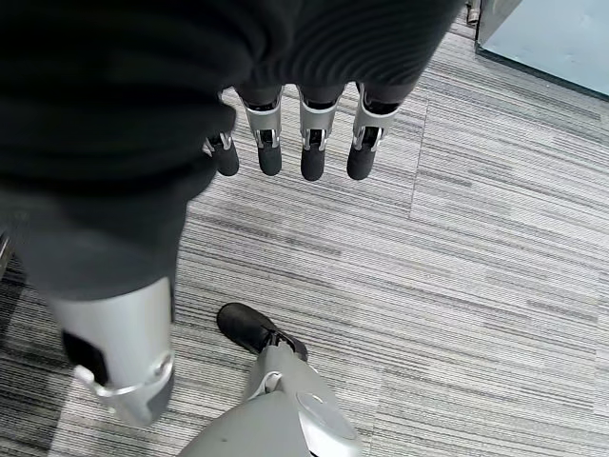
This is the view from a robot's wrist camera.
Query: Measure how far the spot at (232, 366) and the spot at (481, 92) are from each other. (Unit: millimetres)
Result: 809 millimetres
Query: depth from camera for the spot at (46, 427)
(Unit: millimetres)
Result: 502 millimetres
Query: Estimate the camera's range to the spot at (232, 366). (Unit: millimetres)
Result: 537 millimetres
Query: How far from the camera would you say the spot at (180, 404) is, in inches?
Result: 20.4 inches
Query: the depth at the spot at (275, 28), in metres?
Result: 0.059 metres
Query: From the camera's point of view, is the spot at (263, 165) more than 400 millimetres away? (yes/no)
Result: no
